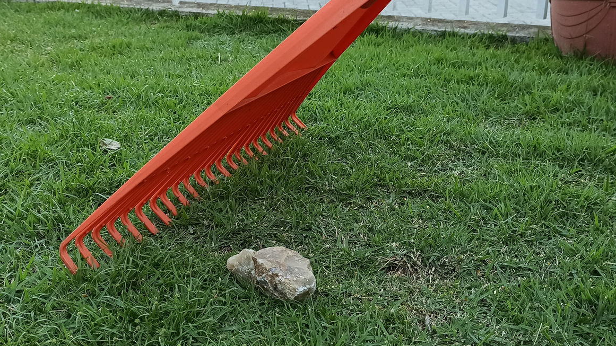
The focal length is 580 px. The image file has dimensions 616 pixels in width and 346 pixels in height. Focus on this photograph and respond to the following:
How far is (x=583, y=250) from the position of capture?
1625 millimetres

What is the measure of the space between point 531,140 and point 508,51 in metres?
1.37

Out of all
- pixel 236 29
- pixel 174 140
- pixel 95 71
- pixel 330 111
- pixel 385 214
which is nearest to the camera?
pixel 174 140

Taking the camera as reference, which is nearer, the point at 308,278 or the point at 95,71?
the point at 308,278

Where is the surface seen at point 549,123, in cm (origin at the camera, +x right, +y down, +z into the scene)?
(100, -21, 244)

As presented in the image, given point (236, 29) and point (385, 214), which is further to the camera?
point (236, 29)

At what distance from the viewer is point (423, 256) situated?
1624 mm

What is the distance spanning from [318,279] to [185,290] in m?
0.34

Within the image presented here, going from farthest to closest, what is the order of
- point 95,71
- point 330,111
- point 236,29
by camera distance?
point 236,29 > point 95,71 > point 330,111

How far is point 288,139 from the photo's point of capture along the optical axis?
222cm

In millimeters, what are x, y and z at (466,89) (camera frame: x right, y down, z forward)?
(757, -403, 2795)

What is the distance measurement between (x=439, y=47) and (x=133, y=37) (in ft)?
6.38

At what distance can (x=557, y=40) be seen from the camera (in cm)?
330

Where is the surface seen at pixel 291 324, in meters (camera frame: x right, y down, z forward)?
(-0.04, 0.35, 1.36)

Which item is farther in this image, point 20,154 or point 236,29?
point 236,29

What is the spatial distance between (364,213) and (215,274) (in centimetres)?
53

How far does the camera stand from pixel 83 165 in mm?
2011

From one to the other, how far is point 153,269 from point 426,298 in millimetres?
694

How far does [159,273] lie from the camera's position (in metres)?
1.50

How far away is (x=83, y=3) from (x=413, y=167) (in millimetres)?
3582

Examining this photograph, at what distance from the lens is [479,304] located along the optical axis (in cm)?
146

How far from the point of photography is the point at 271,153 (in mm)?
2107

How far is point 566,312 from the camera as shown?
140 cm
